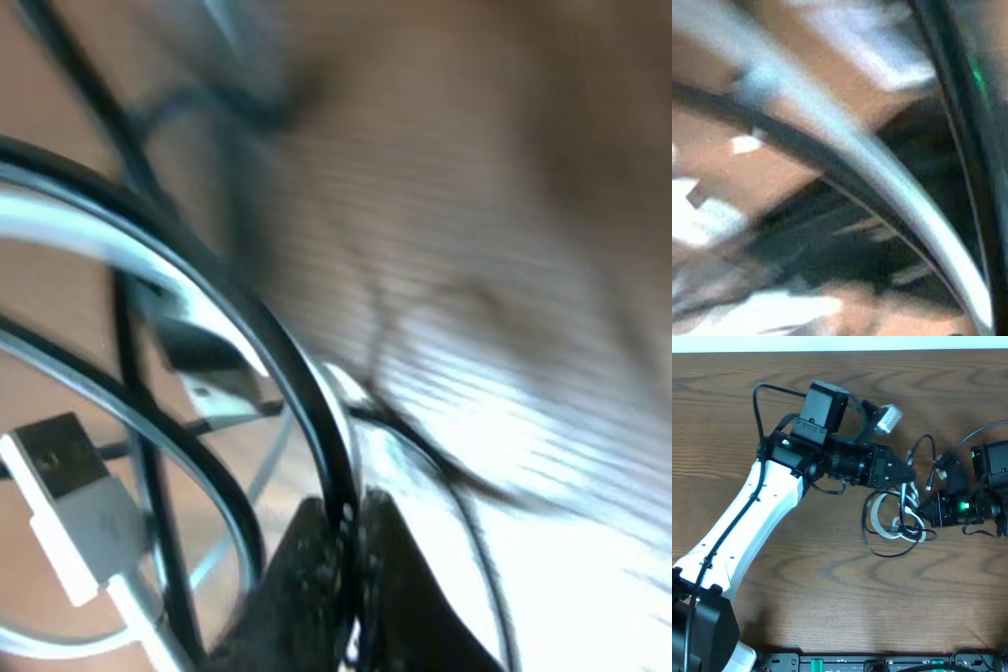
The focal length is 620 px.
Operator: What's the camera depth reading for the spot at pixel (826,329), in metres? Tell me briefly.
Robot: The spot at pixel (826,329) sits 0.359 m from the camera.
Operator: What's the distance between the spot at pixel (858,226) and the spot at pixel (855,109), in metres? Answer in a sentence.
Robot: In the real scene, the spot at pixel (858,226) and the spot at pixel (855,109) are separated by 0.195 m, point to point.
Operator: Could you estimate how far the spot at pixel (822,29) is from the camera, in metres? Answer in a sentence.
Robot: The estimated depth of the spot at pixel (822,29) from the camera is 0.376 m.
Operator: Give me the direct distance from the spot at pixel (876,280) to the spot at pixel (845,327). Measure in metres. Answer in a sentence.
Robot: The vector from the spot at pixel (876,280) to the spot at pixel (845,327) has a length of 0.169 m.
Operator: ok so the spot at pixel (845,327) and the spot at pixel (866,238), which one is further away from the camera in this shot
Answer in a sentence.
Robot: Of the pair the spot at pixel (845,327) and the spot at pixel (866,238), the one farther out is the spot at pixel (845,327).
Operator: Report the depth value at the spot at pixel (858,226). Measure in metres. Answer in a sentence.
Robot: The range from the camera to the spot at pixel (858,226) is 0.198 m.
